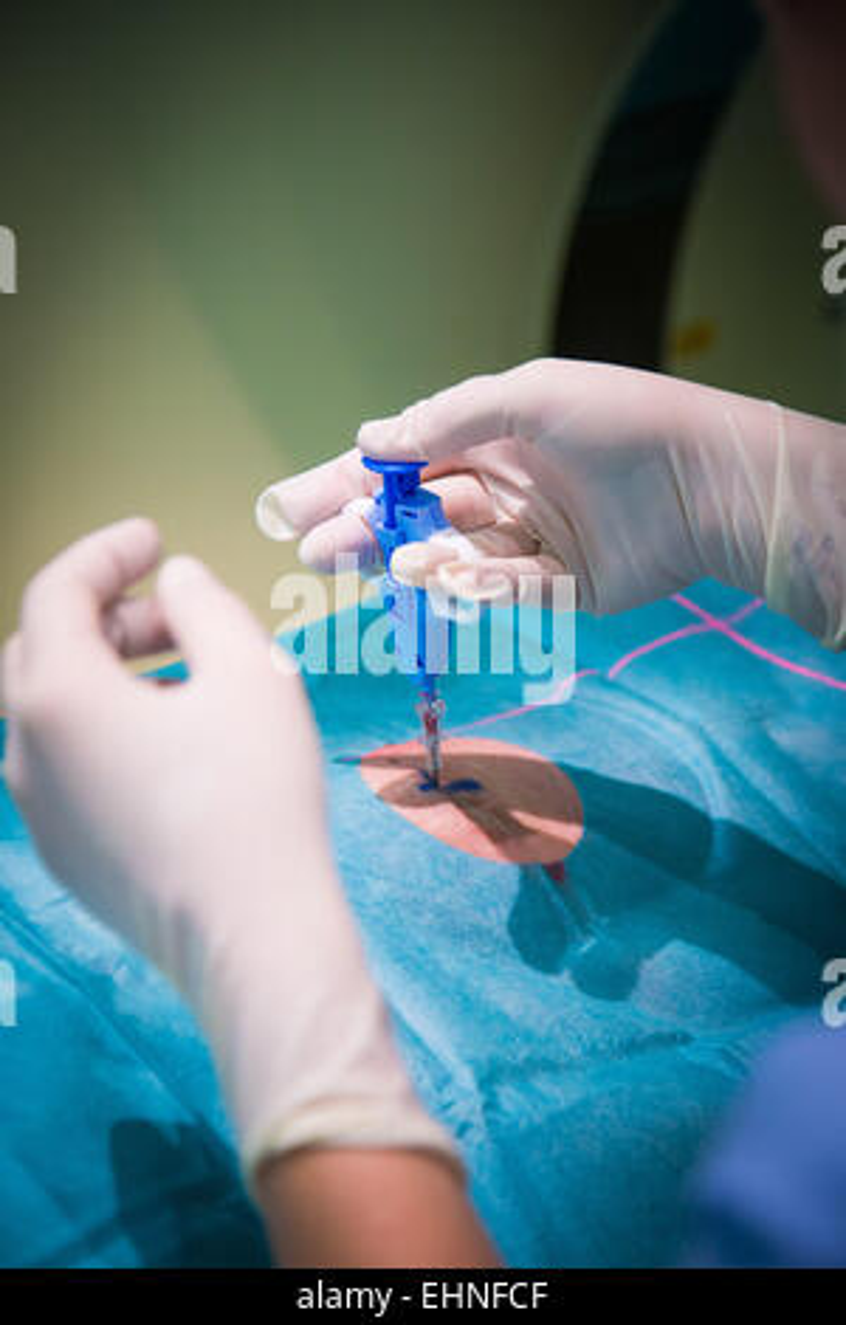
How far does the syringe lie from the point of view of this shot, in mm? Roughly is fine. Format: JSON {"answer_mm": 422}
